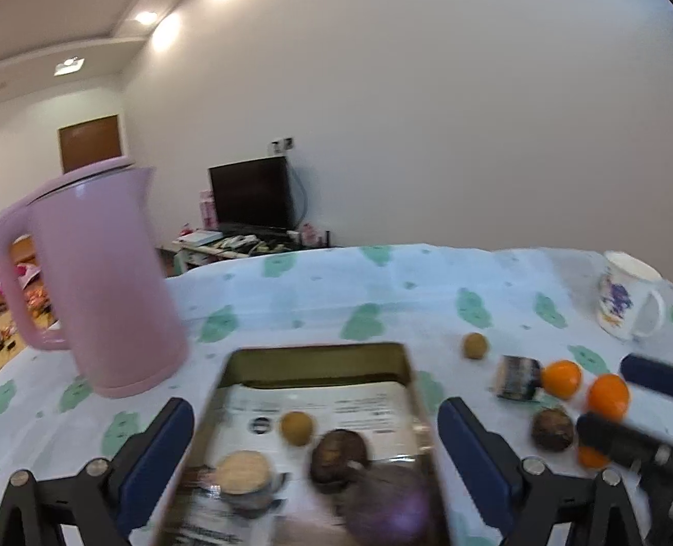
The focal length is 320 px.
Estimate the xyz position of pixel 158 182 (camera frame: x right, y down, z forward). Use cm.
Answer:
(-186.5, -103.0, 288.0)

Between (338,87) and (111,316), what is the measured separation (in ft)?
5.202

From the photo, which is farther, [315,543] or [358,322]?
[358,322]

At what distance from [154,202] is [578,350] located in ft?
12.381

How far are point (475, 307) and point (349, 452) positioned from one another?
0.277m

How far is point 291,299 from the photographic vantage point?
385 millimetres

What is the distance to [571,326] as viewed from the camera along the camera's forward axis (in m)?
0.328

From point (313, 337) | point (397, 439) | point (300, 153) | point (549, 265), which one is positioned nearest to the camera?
point (397, 439)

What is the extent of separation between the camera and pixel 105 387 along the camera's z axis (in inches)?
9.54

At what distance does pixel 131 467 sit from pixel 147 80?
3.824 metres

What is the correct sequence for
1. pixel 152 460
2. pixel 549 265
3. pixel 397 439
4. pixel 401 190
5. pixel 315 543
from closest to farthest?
1. pixel 152 460
2. pixel 315 543
3. pixel 397 439
4. pixel 549 265
5. pixel 401 190

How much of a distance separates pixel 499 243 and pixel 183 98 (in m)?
2.633

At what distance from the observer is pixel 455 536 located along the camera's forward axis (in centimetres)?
12.7

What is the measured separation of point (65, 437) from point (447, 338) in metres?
0.415

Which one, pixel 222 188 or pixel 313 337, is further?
pixel 222 188

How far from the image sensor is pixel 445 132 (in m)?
1.227

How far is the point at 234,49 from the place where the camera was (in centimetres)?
171.5

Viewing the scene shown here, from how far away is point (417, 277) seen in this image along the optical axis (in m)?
0.399

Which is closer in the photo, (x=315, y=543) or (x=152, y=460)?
(x=152, y=460)

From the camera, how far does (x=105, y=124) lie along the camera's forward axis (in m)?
2.930

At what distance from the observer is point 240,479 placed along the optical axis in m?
0.141

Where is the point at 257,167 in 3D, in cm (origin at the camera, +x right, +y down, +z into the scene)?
(-46.2, -64.3, 177.0)

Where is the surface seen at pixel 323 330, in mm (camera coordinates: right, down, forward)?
(-15, 66, 357)
